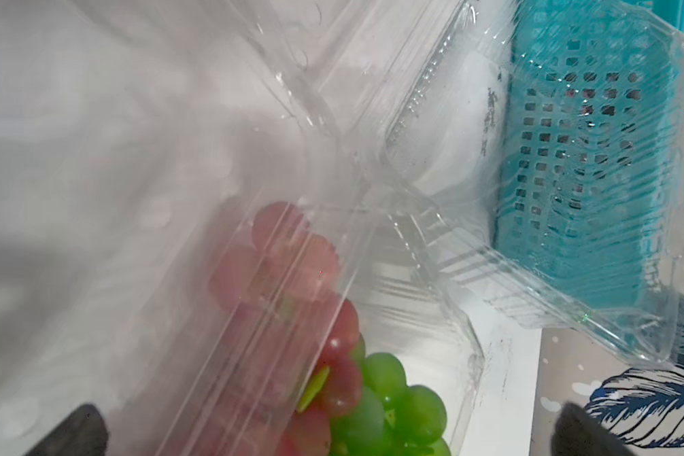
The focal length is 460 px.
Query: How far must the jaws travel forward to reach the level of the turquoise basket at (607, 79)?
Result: 9.2 inches.
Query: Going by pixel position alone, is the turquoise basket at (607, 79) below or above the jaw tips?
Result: Above.
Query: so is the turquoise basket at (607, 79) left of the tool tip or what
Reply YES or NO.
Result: NO.
